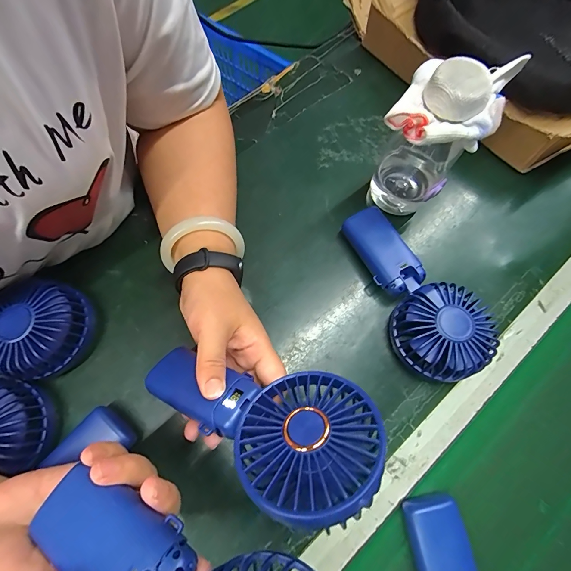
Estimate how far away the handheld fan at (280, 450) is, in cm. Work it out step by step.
Edges: (177, 347), (344, 525)
Physical size ≈ 17.0 cm
Size in the image = √((344 - 177)² + (525 - 347)²) = 244 px
Focal length ≈ 320 px
Distance from the camera = focal length × physical size / size in the image = 320 × 17.0 / 244 = 22.3 cm
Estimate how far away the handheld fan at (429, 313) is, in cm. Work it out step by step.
Edges: (342, 224), (485, 366)
Physical size ≈ 19.6 cm
Size in the image = √((485 - 342)² + (366 - 224)²) = 202 px
Distance from the camera = focal length × physical size / size in the image = 320 × 19.6 / 202 = 31.0 cm
